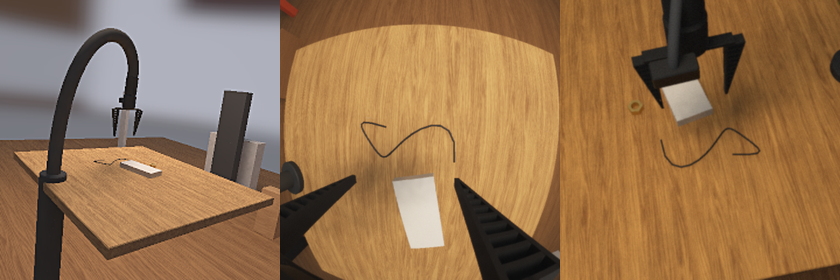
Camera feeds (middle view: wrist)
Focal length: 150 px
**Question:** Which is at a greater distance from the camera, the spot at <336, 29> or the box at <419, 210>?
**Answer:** For the spot at <336, 29> versus the box at <419, 210>, the deeper object is the spot at <336, 29>.

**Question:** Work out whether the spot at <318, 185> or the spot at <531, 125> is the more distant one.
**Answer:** Between the spot at <318, 185> and the spot at <531, 125>, the greater distance from the camera belongs to the spot at <318, 185>.

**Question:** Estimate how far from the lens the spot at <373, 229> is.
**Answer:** The spot at <373, 229> sits 28.1 cm from the camera.

